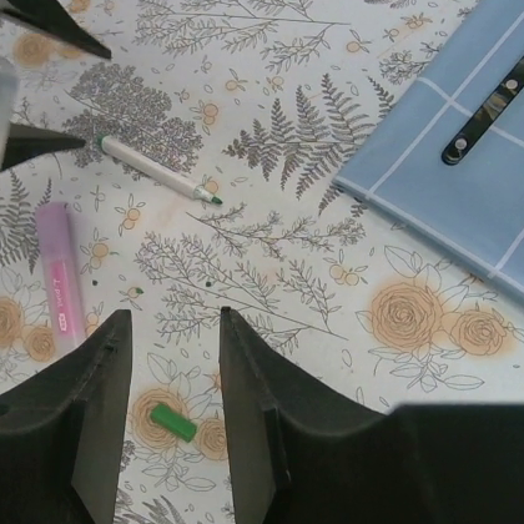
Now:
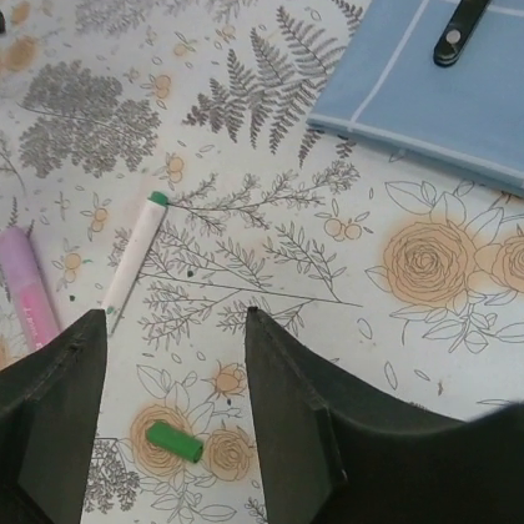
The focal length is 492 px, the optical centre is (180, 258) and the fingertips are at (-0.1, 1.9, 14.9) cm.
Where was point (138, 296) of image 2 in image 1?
[157, 294]
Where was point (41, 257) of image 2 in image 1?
[70, 240]
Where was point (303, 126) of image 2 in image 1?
[327, 183]
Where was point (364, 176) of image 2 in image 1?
[369, 236]
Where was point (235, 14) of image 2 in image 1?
[286, 68]
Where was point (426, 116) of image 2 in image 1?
[428, 202]
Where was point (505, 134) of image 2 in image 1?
[484, 232]
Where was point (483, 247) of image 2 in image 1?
[448, 313]
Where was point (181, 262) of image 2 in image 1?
[202, 273]
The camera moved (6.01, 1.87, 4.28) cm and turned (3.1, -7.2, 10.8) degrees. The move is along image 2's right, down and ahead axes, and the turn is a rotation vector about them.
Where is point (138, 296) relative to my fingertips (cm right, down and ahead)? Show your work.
Match in image 1: (157, 294)
Lens distortion: small
Without the rotation = (157, 294) rotated by (-3.1, 7.2, -10.8) degrees = (228, 319)
Parallax in x = 228 - 138 = 90 px
Pixels from centre = 228 - 180 = 48 px
Depth = (focal length · move right - pixels from centre · move ahead) / parallax = (492 · 6.01 - 48 · 4.28) / 90 = (2956.92 - 205.44) / 90 = 2751.48 / 90 = 30.6 cm
Right of the camera = (x - centre x) · depth / focal length = (138 - 180) · 30.6 / 492 = -2.6 cm
Down from the camera = (y - centre y) · depth / focal length = (296 - 258) · 30.6 / 492 = 2.4 cm
From the fingertips = (right, down, depth) - fingertips = (-2.6, 2.4, 30.6) - (-0.1, 1.9, 14.9) = (-2.5, 0.5, 15.7) cm
Between the fingers? no
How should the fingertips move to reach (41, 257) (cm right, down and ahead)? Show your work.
Match in image 1: (70, 240)
Lens distortion: small
Without the rotation = (70, 240) rotated by (-3.1, 7.2, -10.8) degrees = (134, 281)
Parallax in x = 134 - 41 = 93 px
Pixels from centre = 134 - 180 = -46 px
Depth = (focal length · move right - pixels from centre · move ahead) / parallax = (492 · 6.01 - (-46) · 4.28) / 93 = (2956.92 - (-196.88)) / 93 = 3153.8 / 93 = 33.9 cm
Right of the camera = (x - centre x) · depth / focal length = (41 - 180) · 33.9 / 492 = -9.6 cm
Down from the camera = (y - centre y) · depth / focal length = (257 - 258) · 33.9 / 492 = -0.1 cm
From the fingertips = (right, down, depth) - fingertips = (-9.6, -0.1, 33.9) - (-0.1, 1.9, 14.9) = (-9.5, -2.0, 19.0) cm
Between the fingers? no
